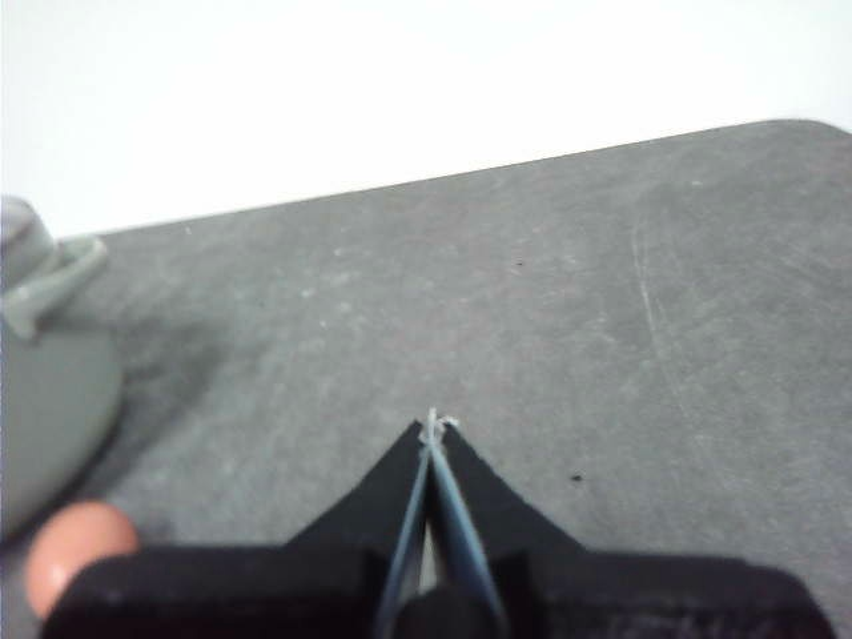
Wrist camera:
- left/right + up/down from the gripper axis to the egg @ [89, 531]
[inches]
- 6.0 in to the left, 4.4 in down
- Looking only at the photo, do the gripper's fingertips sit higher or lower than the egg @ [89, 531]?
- higher
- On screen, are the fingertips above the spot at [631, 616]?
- yes
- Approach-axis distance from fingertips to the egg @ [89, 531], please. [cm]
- 9.8 cm
